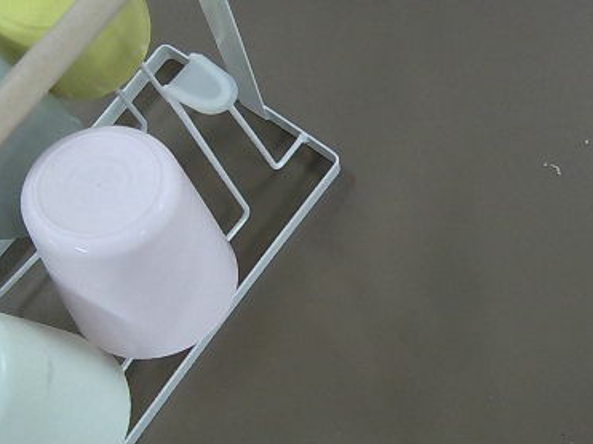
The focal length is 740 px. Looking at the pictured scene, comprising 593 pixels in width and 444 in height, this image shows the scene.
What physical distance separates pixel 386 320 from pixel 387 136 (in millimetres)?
111

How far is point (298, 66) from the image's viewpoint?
18.24 inches

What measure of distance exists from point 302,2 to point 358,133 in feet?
0.314

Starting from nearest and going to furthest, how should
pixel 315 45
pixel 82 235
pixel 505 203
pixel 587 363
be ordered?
1. pixel 82 235
2. pixel 587 363
3. pixel 505 203
4. pixel 315 45

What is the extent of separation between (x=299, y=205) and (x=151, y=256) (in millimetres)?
167

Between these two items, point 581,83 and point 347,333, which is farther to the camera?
point 581,83

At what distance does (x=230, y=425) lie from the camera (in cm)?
40.0

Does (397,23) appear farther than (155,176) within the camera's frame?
Yes

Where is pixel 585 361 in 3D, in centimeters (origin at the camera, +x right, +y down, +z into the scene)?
(15.9, 7.7, 39.2)

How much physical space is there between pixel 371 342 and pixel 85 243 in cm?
18.8

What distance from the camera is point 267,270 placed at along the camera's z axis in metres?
0.425

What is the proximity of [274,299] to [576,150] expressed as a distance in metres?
0.198

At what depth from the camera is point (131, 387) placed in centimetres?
41.2

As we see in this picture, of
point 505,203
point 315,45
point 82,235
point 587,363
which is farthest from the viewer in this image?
point 315,45

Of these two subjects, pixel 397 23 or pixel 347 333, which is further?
pixel 397 23

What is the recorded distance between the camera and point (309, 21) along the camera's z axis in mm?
472

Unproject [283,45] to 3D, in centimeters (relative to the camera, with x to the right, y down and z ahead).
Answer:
(-0.7, -10.9, 46.8)

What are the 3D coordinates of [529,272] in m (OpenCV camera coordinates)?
(0.132, 0.028, 0.410)

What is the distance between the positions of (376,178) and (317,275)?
68 mm

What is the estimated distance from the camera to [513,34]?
45.7 centimetres

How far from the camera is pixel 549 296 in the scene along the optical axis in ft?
1.328

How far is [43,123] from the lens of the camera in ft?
1.075

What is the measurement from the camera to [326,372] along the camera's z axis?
1.325 ft
